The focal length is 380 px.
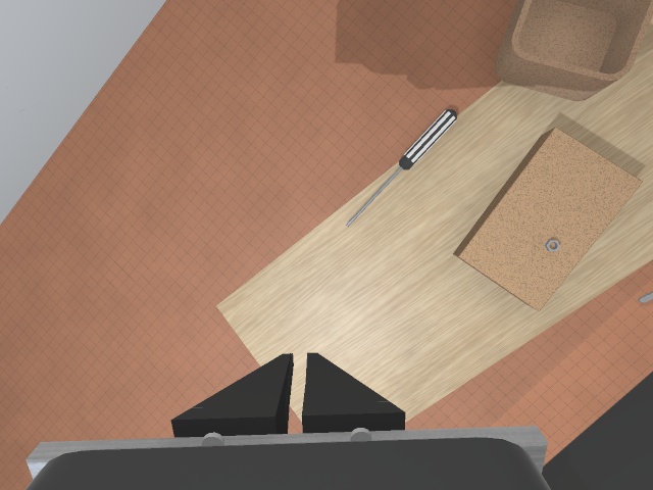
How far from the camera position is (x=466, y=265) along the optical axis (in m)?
0.386

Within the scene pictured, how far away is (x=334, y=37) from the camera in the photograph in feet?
1.299

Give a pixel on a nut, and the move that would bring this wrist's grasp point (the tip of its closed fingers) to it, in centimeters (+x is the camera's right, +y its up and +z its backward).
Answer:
(556,245), offset (21.2, 4.1, -19.9)

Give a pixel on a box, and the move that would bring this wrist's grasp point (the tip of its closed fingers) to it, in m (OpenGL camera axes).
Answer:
(544, 210), offset (0.203, 0.072, -0.202)

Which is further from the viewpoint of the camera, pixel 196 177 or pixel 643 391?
pixel 643 391

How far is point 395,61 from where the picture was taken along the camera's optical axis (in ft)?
1.273

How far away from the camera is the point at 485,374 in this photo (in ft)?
1.280

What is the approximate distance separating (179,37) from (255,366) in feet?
1.224

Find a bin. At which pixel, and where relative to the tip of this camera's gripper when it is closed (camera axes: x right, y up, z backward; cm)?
[573,42], offset (24.0, 23.0, -21.9)

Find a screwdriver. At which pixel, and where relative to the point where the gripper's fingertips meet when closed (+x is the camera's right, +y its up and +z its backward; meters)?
[417,150], offset (0.098, 0.133, -0.235)

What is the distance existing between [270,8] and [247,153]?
0.501 ft

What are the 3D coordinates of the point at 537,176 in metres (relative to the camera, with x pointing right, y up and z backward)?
(0.187, 0.061, -0.340)

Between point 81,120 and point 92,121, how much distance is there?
0.048 feet

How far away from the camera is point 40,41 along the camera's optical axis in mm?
416

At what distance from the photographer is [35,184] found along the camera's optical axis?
459 millimetres

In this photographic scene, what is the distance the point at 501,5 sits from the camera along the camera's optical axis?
37.0 centimetres

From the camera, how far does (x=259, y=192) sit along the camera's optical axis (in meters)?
0.417

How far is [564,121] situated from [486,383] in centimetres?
26.7

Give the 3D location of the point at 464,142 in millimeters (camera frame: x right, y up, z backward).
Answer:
(137, 102, -381)

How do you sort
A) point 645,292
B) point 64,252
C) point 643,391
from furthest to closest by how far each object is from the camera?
point 643,391 → point 64,252 → point 645,292

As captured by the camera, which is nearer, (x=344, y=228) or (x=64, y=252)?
(x=344, y=228)
